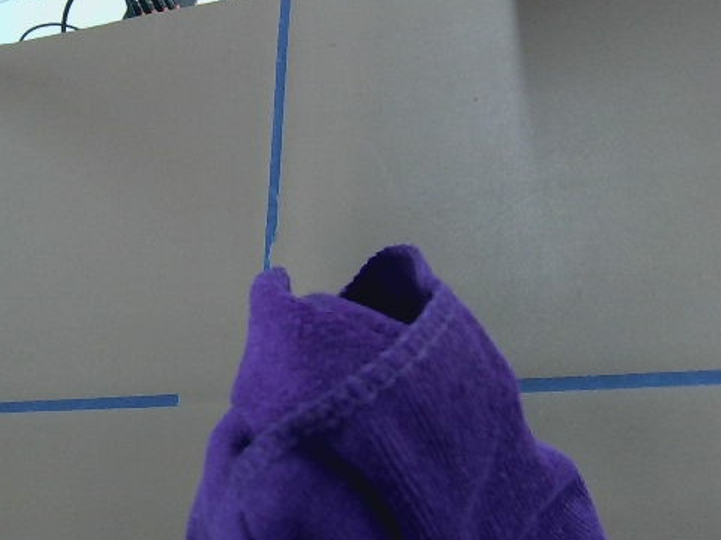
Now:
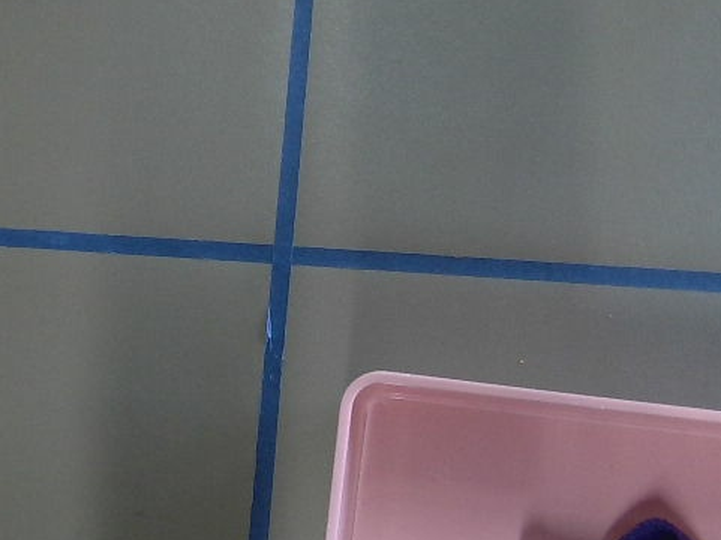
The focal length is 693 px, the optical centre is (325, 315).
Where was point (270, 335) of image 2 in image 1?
out of view
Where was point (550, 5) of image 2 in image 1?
out of view
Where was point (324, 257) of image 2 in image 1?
out of view
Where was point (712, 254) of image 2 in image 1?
out of view
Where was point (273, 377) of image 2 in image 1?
out of view
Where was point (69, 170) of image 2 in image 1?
[647, 324]
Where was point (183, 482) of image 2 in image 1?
out of view
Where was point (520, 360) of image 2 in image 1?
out of view
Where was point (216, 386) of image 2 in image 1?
out of view
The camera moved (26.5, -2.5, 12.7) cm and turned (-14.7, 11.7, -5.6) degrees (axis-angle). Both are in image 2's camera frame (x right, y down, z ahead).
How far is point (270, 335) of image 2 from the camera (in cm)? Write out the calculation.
Match in image 1: out of view, so can't triangulate
Depth by eye ≈ 36.4 cm
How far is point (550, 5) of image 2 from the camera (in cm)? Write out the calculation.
Match in image 1: out of view, so can't triangulate
Depth by eye ≈ 36.9 cm
